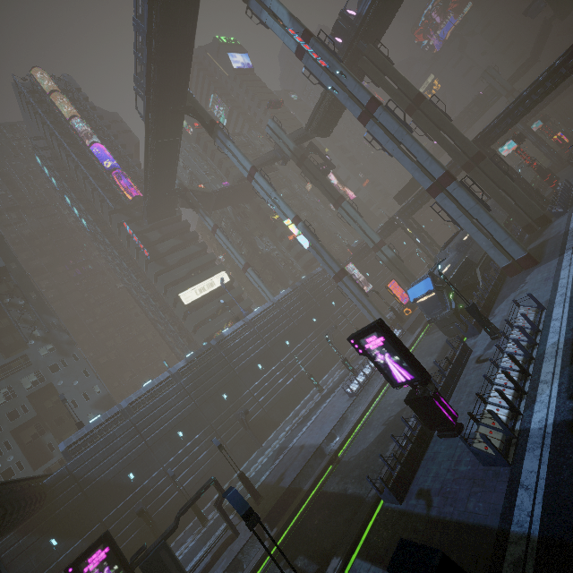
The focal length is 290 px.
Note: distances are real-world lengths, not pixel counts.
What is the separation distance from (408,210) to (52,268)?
82263mm

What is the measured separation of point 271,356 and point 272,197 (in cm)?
2182

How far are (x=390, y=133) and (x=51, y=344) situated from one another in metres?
52.1

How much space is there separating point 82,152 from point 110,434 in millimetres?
51763

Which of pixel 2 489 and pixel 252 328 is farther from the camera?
pixel 252 328

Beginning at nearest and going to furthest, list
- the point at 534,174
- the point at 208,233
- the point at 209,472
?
the point at 209,472 → the point at 534,174 → the point at 208,233

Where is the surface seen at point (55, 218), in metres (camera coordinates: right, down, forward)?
(-61.39, -17.93, 76.00)

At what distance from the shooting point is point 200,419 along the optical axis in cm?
3303

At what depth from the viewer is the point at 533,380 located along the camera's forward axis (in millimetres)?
12328

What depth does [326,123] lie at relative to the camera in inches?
1683

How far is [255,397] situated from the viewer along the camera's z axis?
36.7m

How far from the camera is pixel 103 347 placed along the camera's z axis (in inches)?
2618

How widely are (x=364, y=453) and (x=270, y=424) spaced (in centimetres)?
1942

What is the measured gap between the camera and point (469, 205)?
23344mm

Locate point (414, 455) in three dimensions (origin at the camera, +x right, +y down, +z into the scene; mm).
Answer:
(5802, 7621, 12938)

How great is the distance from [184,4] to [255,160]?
2495cm

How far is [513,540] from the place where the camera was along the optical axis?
307 inches

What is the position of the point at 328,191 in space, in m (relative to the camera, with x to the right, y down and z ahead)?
(6.44, -14.76, 44.34)

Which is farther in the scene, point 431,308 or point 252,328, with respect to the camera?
point 252,328

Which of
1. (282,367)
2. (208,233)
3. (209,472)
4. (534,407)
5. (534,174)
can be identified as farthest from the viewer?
(208,233)

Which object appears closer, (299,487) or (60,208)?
(299,487)

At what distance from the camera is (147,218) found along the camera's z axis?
52781mm

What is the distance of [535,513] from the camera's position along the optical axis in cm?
798
